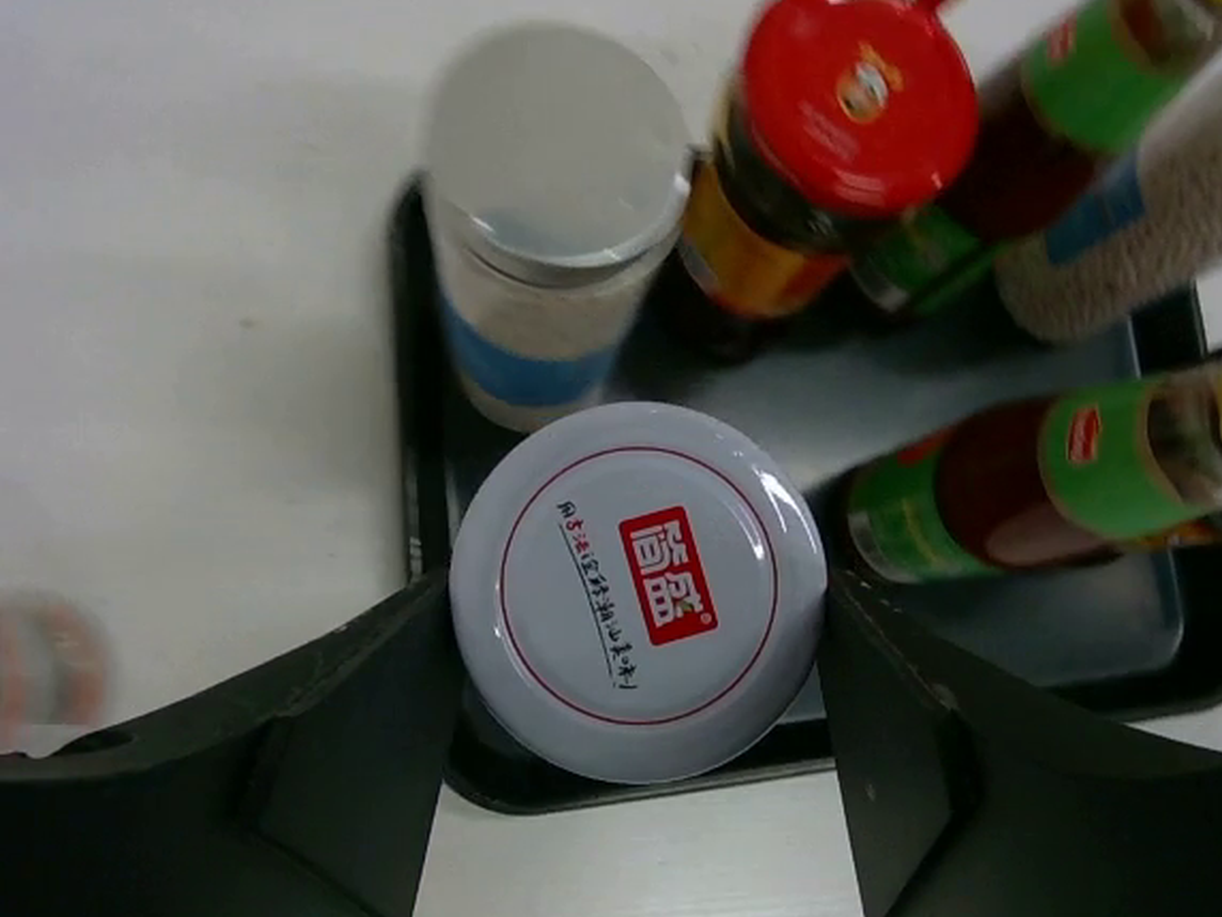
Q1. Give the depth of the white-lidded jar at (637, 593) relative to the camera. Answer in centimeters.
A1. roughly 13.4 cm

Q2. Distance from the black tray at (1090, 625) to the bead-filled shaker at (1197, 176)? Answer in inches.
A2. roughly 7.2 in

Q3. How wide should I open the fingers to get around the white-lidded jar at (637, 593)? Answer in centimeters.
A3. roughly 6.0 cm

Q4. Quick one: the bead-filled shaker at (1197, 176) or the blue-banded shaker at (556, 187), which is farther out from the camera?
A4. the bead-filled shaker

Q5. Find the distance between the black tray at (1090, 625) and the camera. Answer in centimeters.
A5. roughly 35.6 cm

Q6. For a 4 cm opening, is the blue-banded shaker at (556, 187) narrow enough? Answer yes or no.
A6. no

